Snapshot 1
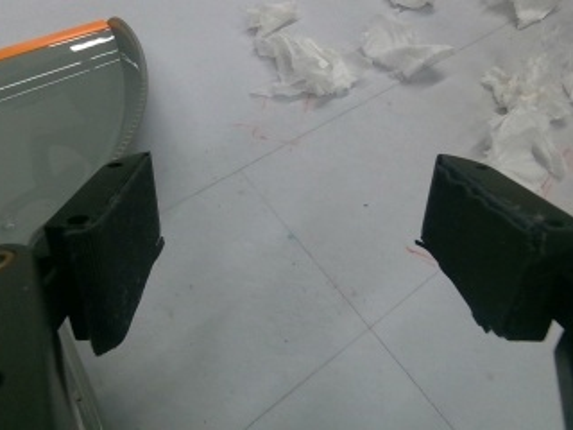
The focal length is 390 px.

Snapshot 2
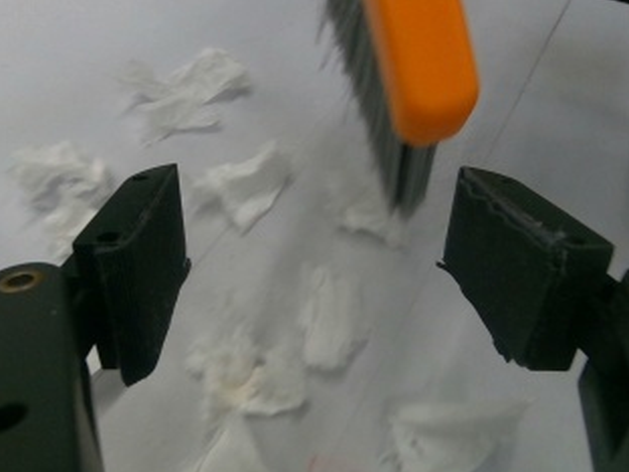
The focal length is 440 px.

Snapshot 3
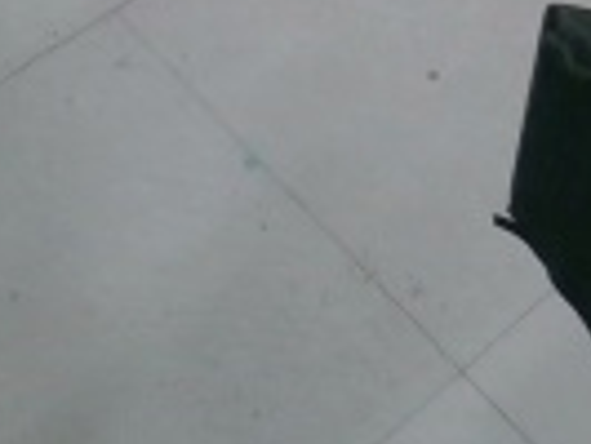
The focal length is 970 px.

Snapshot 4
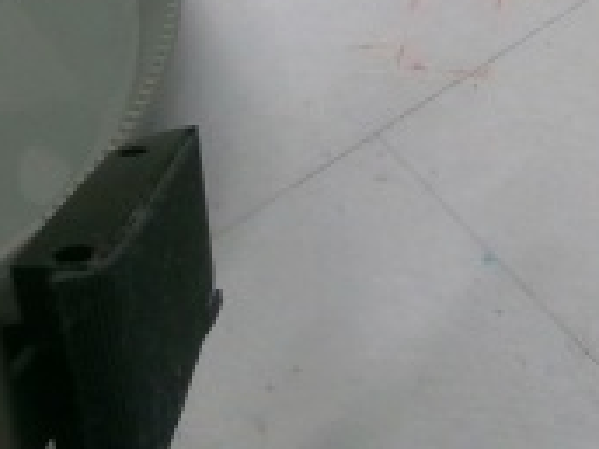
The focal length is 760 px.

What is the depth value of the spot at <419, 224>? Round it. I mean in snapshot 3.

17 cm

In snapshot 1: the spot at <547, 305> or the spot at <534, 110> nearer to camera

The spot at <547, 305>

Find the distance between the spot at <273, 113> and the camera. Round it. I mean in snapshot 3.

18 cm

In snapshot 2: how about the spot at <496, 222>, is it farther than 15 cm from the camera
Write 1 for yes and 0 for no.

0

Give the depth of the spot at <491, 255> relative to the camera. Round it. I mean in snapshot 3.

17 cm

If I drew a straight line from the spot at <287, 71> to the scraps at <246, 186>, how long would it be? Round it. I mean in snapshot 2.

11 cm

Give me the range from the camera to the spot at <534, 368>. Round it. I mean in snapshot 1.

15 cm

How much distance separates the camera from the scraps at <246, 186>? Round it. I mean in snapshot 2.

22 cm

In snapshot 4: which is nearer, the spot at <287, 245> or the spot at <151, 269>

The spot at <151, 269>

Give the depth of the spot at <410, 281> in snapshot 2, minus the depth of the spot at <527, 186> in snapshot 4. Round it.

3 cm

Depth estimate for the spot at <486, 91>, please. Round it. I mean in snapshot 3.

19 cm

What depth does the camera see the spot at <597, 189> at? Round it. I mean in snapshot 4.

17 cm

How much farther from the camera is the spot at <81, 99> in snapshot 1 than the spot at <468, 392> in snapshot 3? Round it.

4 cm

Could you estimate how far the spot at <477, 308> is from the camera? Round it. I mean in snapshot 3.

17 cm

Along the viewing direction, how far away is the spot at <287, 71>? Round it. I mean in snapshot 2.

28 cm

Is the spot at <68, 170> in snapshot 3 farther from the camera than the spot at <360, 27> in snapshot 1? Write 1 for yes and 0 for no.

0

